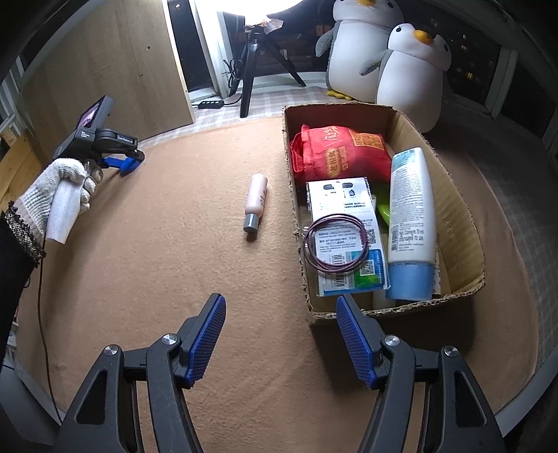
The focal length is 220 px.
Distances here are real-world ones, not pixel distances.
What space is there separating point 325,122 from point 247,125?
0.150 meters

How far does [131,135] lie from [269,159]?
0.374 m

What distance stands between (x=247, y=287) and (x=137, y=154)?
338 millimetres

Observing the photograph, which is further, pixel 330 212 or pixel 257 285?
pixel 257 285

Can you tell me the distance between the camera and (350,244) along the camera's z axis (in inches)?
6.65

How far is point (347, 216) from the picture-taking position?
0.176 m

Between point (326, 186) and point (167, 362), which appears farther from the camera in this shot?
point (326, 186)

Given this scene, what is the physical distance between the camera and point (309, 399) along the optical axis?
151 mm

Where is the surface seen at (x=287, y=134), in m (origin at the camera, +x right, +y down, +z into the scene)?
(0.008, -0.121, 0.221)

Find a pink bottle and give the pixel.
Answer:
(255, 202)

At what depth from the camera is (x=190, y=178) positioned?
0.293 m

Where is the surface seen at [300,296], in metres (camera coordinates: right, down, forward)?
(0.019, 0.051, 0.198)

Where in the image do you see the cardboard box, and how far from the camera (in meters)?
(453, 195), 0.170 meters

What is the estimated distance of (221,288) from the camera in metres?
0.209

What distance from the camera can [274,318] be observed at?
0.626 ft

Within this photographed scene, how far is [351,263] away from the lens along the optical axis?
0.162 metres

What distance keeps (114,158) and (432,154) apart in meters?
0.527

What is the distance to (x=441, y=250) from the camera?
0.192 metres

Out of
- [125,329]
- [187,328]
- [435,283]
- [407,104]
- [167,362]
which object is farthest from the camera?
[407,104]
